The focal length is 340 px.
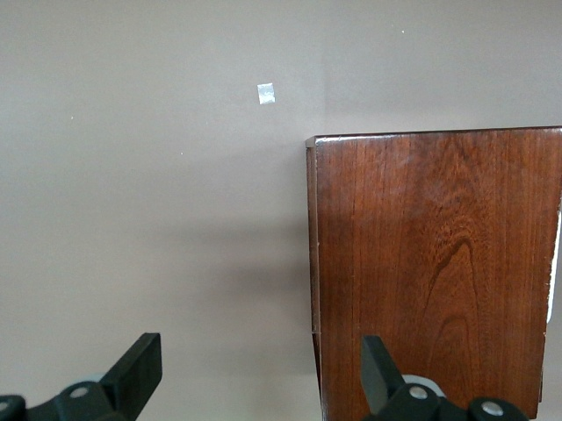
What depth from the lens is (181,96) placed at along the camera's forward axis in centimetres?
52.9

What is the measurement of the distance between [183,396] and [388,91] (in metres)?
0.644

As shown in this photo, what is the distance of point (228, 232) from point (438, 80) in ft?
1.353

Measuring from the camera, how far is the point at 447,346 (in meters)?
0.383

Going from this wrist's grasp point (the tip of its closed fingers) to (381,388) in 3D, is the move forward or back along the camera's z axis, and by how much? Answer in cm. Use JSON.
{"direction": "back", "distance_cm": 4.8}

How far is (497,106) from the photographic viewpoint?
0.532 meters

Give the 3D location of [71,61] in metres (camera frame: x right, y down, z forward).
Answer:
(-0.327, -0.235, 0.520)

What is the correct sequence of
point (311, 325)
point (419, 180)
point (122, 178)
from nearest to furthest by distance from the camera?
point (419, 180) → point (122, 178) → point (311, 325)

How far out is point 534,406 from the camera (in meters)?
0.400

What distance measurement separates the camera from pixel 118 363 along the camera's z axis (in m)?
0.125

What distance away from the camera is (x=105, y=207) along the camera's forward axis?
563 millimetres

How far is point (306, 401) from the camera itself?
0.629 metres

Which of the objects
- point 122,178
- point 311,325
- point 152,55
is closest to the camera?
point 152,55

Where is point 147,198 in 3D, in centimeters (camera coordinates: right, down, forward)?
(-22.4, -2.6, 56.0)

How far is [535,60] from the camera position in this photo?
0.520 meters

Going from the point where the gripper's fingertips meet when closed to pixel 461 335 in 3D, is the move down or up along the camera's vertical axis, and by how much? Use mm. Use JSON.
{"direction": "down", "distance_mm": 75}

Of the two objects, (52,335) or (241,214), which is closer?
(241,214)

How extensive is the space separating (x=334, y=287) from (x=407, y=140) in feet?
0.559

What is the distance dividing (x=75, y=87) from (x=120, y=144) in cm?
10.8

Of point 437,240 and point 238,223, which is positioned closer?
point 437,240

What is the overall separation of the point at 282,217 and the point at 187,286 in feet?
0.667

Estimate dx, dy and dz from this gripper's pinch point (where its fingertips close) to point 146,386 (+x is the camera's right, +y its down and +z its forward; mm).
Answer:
(-45, 8, -27)

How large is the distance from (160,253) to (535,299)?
0.529 metres

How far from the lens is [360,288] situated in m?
0.369

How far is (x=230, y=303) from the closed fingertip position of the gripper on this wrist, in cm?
44.6

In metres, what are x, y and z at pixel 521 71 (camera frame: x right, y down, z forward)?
(0.368, -0.222, 0.523)
